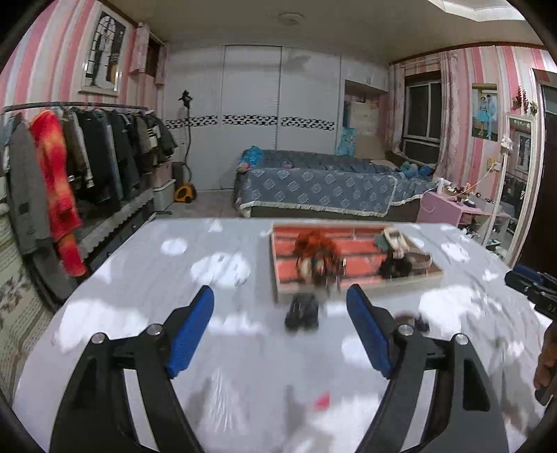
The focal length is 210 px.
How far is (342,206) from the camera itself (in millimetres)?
1665

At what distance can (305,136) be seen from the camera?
3.305 metres

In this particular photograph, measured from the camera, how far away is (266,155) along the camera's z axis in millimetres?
3038

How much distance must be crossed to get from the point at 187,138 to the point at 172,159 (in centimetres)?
43.8

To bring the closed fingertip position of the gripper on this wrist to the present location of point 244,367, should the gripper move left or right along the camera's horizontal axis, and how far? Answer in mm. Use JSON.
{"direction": "left", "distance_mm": 39}

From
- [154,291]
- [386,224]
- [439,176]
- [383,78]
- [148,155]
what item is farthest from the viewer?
[383,78]

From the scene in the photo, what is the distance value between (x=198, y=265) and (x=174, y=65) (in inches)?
148.56

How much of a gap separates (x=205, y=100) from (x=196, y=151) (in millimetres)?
861

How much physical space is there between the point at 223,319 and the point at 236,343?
0.047 m

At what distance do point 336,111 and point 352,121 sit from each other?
0.379m

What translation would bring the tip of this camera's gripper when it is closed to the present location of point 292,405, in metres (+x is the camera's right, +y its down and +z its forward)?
(0.014, 0.146, 0.034)

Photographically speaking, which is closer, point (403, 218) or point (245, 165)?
point (403, 218)

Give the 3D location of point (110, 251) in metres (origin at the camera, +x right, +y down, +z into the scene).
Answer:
(-1.406, 0.186, 1.377)

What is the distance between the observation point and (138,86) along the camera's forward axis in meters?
1.935

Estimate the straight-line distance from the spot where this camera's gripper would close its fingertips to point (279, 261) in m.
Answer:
0.282

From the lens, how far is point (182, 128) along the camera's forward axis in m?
2.973

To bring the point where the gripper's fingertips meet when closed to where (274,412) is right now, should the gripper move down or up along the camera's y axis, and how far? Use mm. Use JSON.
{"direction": "down", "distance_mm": 149}

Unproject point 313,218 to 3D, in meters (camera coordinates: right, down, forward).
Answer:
(0.274, -0.082, 1.671)

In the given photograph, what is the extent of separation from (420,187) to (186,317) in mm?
2179

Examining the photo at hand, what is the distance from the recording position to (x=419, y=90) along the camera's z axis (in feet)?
7.849

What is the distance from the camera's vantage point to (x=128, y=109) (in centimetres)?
156.5

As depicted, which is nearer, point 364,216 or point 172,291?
point 172,291

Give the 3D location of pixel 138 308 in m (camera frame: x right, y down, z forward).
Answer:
(-0.215, 0.122, 0.261)

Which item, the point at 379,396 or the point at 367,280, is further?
the point at 367,280

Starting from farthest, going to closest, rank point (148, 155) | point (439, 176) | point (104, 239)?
point (439, 176) → point (148, 155) → point (104, 239)

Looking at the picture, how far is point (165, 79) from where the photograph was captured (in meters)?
2.524

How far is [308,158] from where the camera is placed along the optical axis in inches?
123.47
